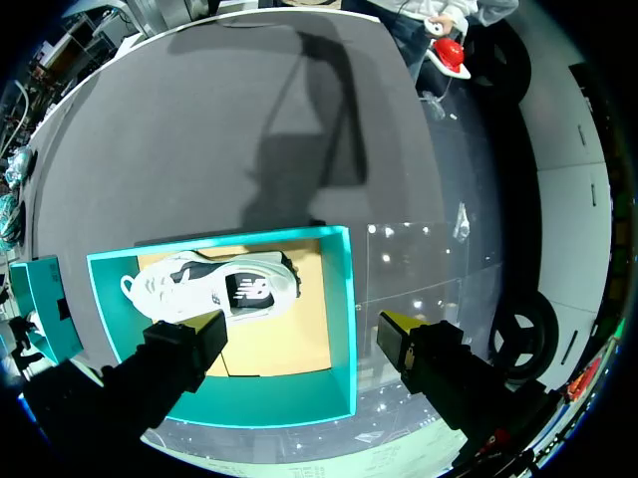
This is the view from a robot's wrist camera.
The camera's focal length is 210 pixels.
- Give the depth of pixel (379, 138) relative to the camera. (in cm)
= 36.7
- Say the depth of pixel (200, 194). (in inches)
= 12.8
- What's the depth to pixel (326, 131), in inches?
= 13.8
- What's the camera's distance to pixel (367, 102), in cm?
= 36.0
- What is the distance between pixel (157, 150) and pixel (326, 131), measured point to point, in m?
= 0.334
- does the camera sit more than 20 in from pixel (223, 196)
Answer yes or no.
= No
